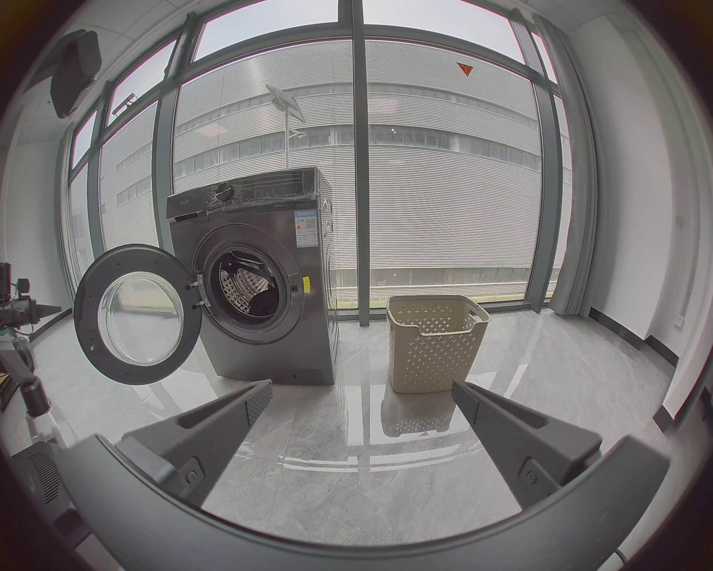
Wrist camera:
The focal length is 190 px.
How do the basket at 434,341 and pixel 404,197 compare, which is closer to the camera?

The basket at 434,341

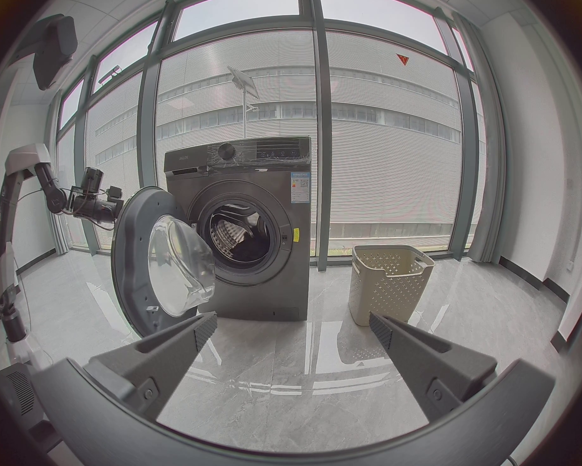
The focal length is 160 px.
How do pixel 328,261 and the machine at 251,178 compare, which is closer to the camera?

The machine at 251,178

